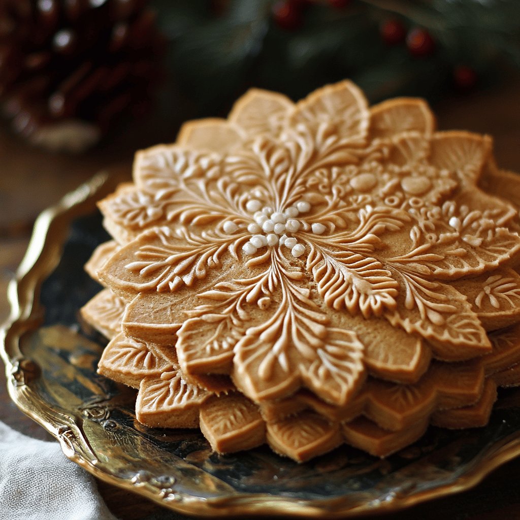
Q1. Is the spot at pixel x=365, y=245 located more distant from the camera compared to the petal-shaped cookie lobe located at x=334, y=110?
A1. No.

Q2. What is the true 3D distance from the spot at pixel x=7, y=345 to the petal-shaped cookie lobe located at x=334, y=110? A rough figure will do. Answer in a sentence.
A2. My estimate is 10cm.

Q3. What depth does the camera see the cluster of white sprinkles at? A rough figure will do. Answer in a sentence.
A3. The cluster of white sprinkles sits about 22cm away.

